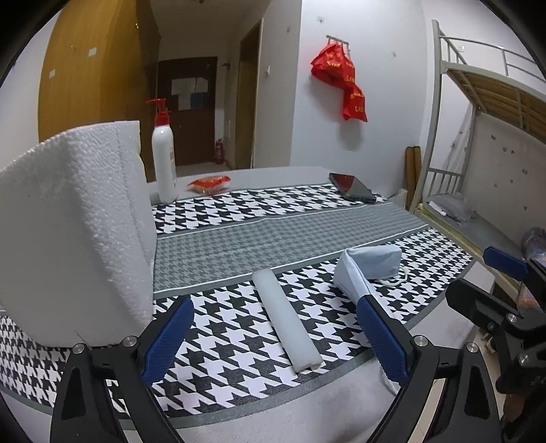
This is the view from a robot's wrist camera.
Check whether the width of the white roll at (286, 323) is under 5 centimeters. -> yes
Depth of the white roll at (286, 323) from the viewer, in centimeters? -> The white roll at (286, 323) sits about 16.2 centimeters away.
